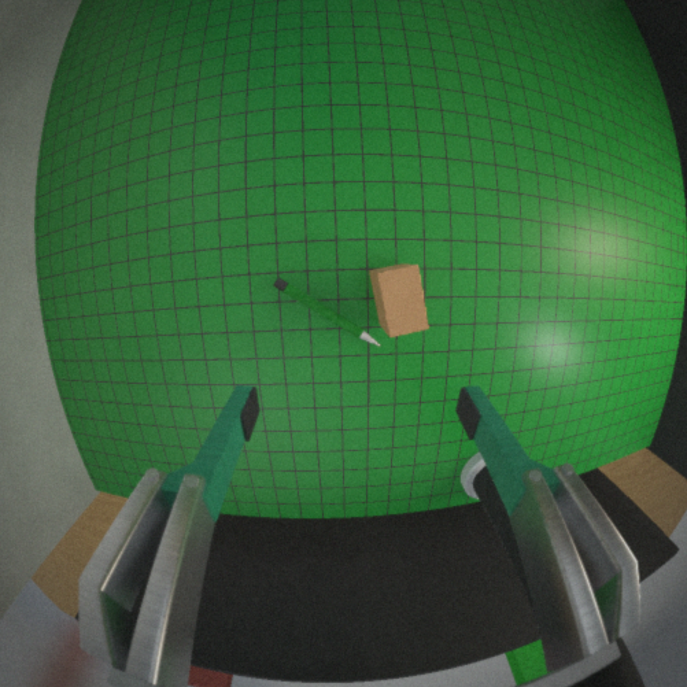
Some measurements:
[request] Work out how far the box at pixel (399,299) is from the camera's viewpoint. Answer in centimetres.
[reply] 29.1cm
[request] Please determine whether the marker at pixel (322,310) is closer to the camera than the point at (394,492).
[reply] yep
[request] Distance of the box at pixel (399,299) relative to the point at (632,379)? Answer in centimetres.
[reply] 51.5cm
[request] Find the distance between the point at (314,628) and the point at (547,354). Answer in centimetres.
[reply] 56.5cm
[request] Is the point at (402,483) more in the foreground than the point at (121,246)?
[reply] nope
